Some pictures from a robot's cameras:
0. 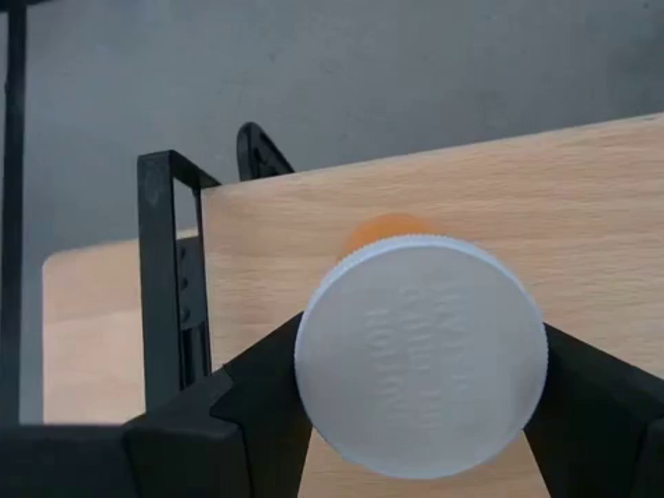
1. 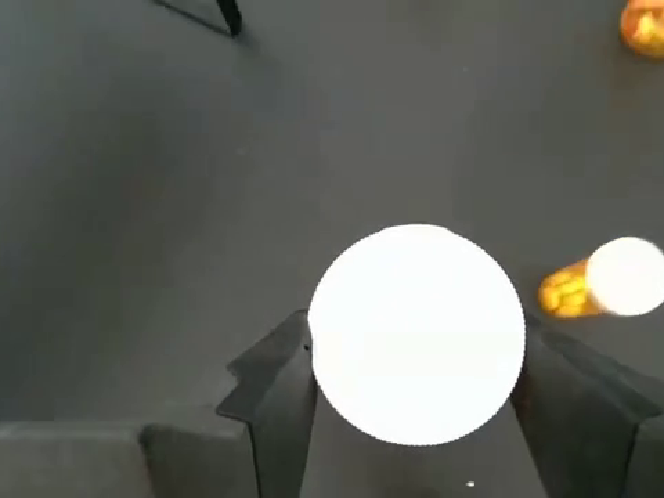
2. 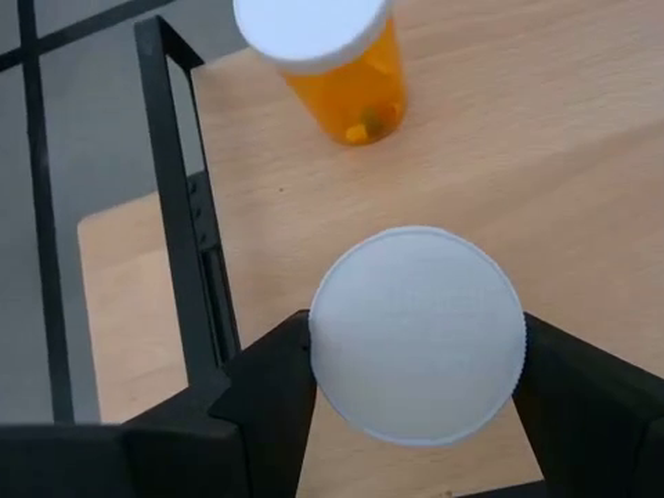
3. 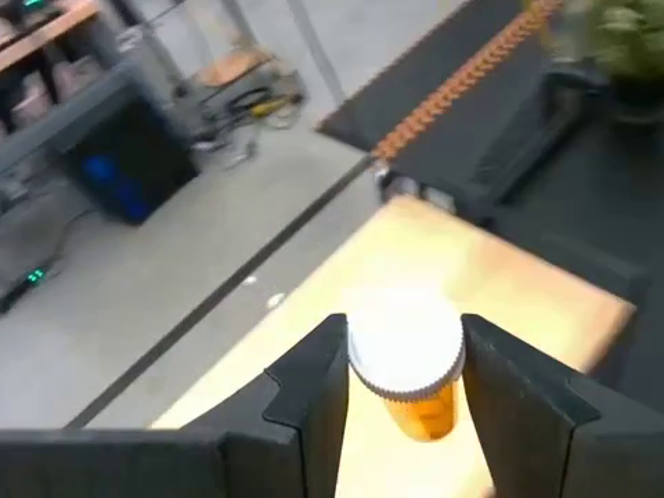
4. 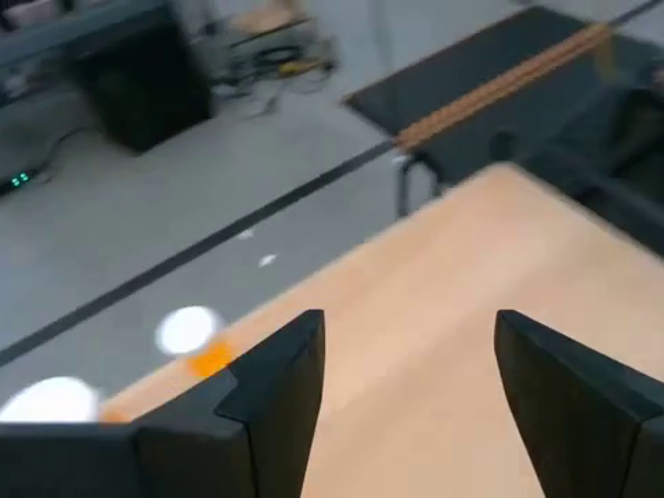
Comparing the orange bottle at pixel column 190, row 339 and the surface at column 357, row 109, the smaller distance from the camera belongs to the orange bottle at pixel column 190, row 339.
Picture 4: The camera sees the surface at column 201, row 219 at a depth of 1.85 m.
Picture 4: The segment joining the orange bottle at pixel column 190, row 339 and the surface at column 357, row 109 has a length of 2.08 m.
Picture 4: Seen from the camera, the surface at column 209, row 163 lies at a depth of 2.08 m.
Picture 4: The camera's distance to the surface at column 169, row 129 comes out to 2.23 m.
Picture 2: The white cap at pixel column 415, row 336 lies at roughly 0.09 m from the camera.
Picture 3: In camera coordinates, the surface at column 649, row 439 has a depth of 0.04 m.
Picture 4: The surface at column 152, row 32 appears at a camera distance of 1.95 m.
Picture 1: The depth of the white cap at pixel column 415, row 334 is 0.09 m.
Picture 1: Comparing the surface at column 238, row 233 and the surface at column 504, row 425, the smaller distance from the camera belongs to the surface at column 504, row 425.
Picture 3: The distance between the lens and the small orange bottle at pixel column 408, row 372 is 0.09 m.
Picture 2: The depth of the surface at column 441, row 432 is 0.09 m.
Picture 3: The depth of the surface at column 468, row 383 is 0.10 m.
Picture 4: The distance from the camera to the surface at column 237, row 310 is 1.52 m.
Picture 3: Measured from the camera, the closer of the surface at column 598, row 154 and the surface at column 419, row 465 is the surface at column 419, row 465.
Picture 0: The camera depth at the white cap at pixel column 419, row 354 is 0.08 m.
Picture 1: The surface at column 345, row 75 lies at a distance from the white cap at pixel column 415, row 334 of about 0.19 m.
